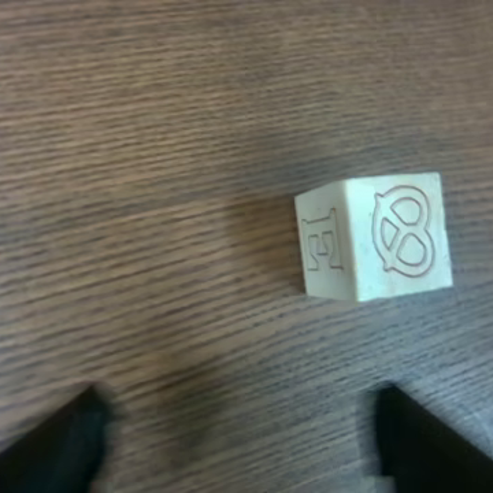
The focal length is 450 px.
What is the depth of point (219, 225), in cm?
13.1
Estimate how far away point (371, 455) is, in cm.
14.2
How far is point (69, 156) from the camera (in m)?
0.120
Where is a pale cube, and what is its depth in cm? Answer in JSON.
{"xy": [371, 219], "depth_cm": 11.0}
